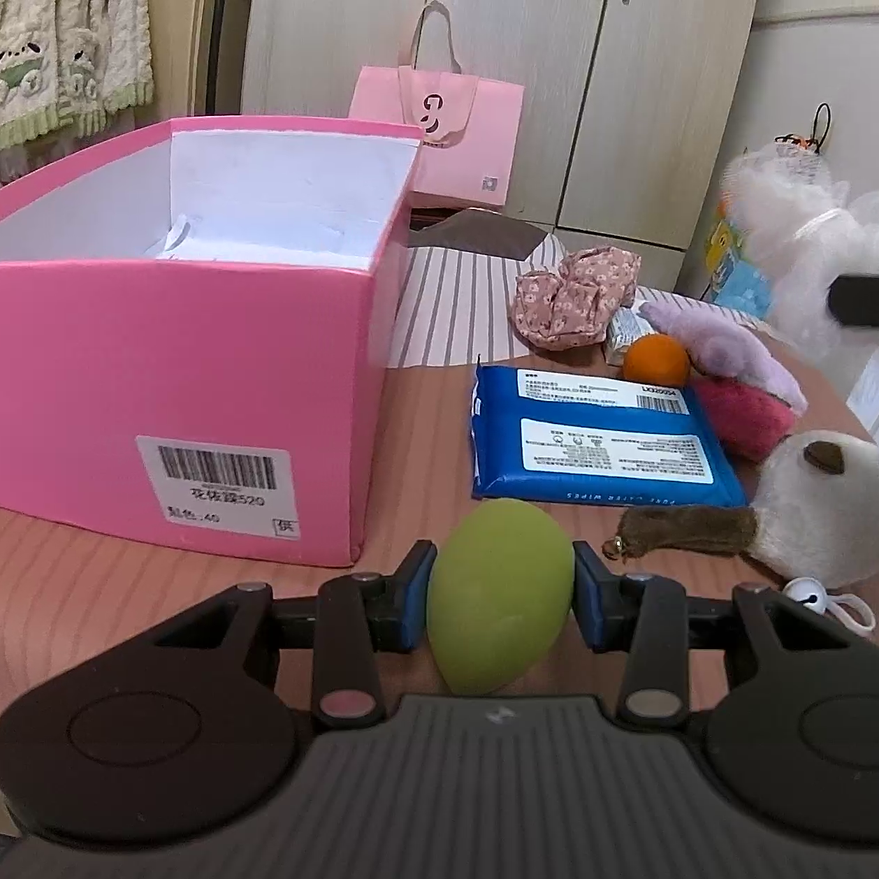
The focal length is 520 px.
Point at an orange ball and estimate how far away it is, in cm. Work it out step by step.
Position in the image: (656, 358)
Opposite edges: (625, 355), (690, 363)
Apparent span = √((690 - 625)² + (363 - 355)²) = 65 px
Physical span ≈ 3.7 cm
Depth = focal length × physical span / apparent span = 520 × 3.7 / 65 = 29.6 cm
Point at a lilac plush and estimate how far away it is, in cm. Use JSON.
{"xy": [722, 348], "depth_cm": 25.9}
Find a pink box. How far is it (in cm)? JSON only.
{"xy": [167, 316], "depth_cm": 10.2}
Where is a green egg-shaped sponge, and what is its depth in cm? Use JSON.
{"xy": [500, 581], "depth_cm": 12.3}
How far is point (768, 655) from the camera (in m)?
0.069
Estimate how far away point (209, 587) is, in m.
0.153
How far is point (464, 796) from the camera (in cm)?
4.6
